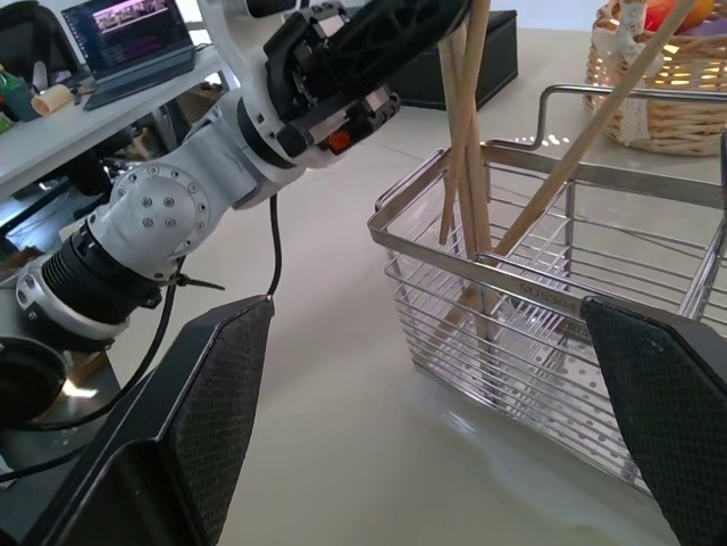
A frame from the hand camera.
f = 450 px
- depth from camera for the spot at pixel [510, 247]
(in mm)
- Roughly 234 millimetres.
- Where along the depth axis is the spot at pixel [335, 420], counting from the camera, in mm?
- I'd say 306 millimetres.
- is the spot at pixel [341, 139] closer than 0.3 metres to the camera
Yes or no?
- yes
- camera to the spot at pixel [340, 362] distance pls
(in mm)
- I'd estimate 339 millimetres.
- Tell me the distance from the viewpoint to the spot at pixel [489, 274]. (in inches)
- I'd say 7.0 inches.
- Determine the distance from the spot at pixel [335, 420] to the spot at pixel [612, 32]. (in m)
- Best guess: 0.411 metres.
